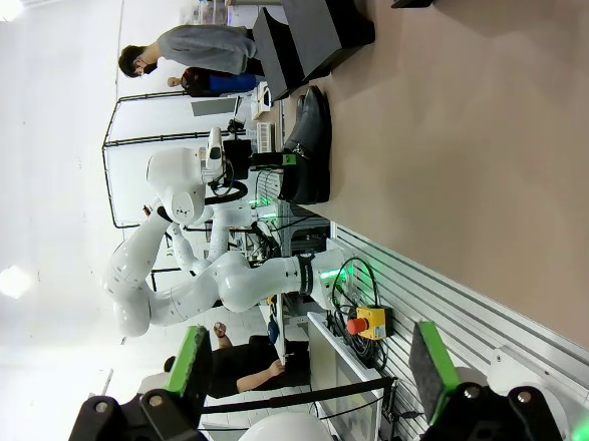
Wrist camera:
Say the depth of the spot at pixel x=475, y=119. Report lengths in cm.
Roughly 34.7 centimeters from the viewpoint.
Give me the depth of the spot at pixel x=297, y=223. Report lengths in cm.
I'd estimate 223.7 centimeters.
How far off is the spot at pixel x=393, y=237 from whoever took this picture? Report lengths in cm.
Estimated at 54.9 centimeters.
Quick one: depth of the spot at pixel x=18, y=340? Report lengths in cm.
It's roughly 376.9 centimeters from the lens.
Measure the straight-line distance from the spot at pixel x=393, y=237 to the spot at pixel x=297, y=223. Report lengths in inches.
Straight line: 66.7 inches.
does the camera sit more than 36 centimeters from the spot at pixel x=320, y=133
Yep
